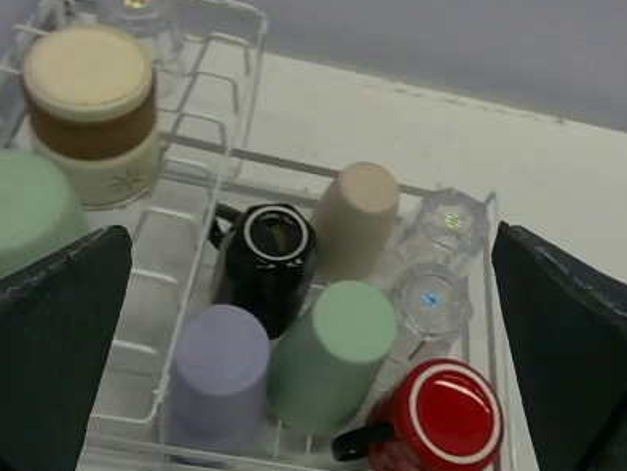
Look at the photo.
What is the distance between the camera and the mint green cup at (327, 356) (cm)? About 40.7 cm
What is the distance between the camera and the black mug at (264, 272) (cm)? About 44.7 cm
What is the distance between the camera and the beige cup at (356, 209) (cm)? About 50.4 cm
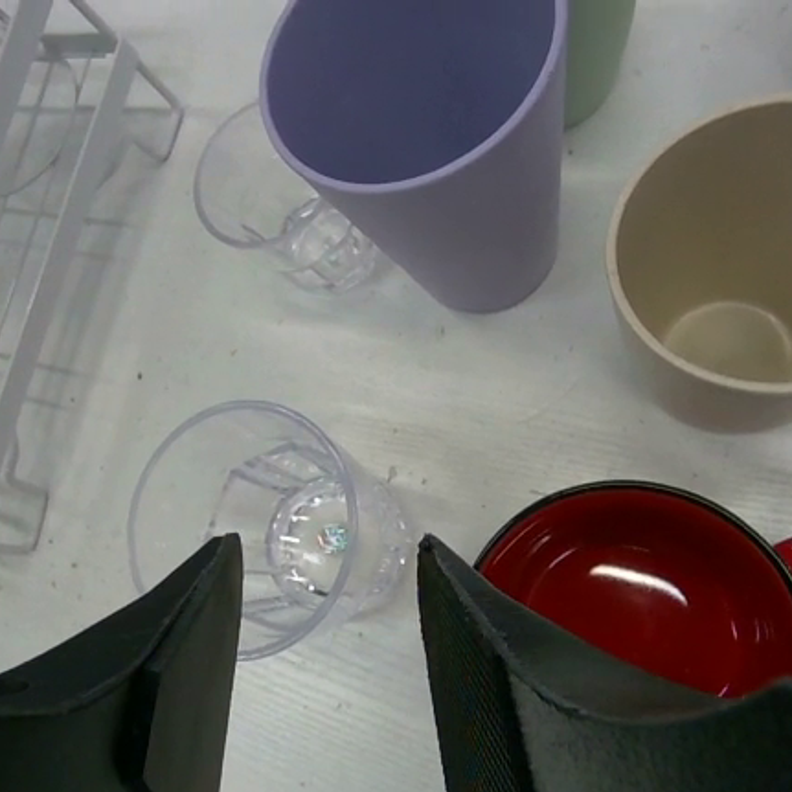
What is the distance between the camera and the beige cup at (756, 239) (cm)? About 22.9 cm
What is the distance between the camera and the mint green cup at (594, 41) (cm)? About 25.4 cm
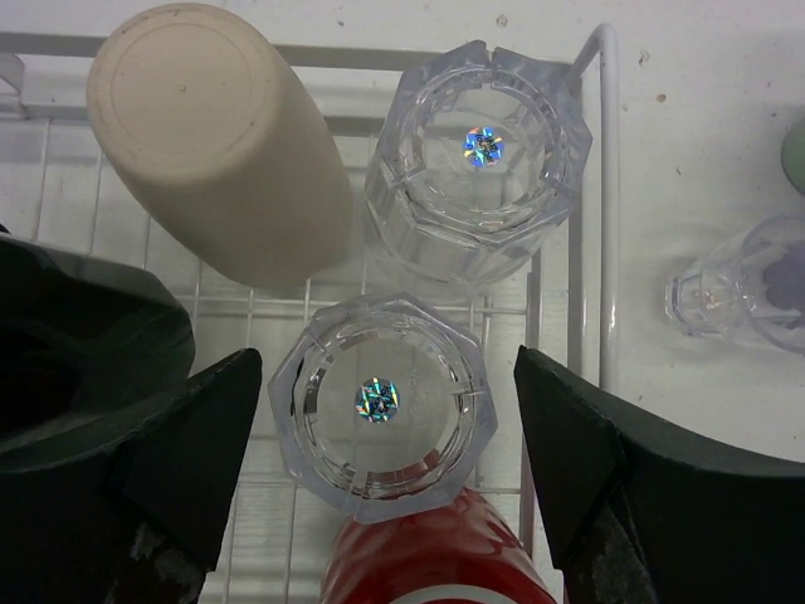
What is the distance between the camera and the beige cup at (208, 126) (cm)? About 12.5 cm
